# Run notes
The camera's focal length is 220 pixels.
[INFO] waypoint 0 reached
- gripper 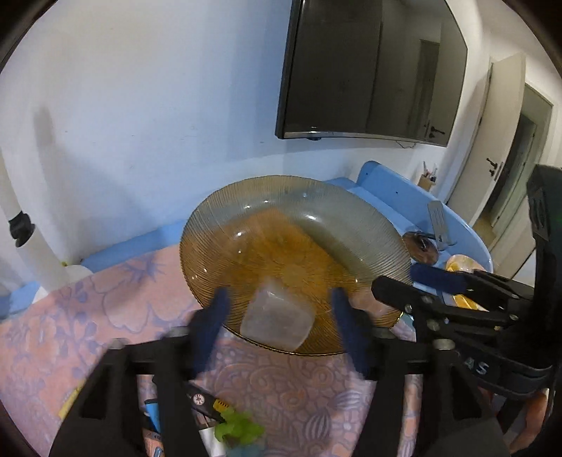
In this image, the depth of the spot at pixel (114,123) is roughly 18.8 cm.
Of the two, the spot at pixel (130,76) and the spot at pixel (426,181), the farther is the spot at pixel (426,181).
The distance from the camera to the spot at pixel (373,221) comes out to 29.4 cm.
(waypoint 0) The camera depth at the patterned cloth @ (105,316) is 18.0 cm.
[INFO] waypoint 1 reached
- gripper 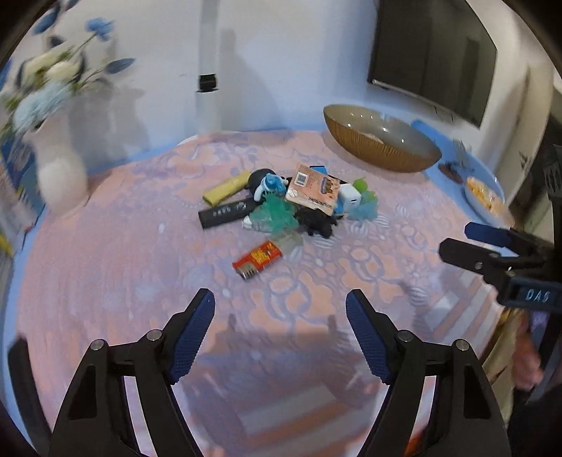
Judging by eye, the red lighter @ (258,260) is 20.4 cm from the camera.
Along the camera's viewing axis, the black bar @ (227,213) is 24.3 cm out.
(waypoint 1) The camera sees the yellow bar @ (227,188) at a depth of 27.6 cm.
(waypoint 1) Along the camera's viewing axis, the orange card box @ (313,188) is 23.4 cm out.
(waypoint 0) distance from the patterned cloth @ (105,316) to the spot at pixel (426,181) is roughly 126.6 cm
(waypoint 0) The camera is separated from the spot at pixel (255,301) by 23.5 cm.
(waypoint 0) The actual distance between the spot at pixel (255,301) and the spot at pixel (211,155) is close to 22.8 cm.
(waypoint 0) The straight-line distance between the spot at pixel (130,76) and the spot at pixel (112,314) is 29.0 cm.
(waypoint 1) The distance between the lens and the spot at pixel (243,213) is 25.0 cm.
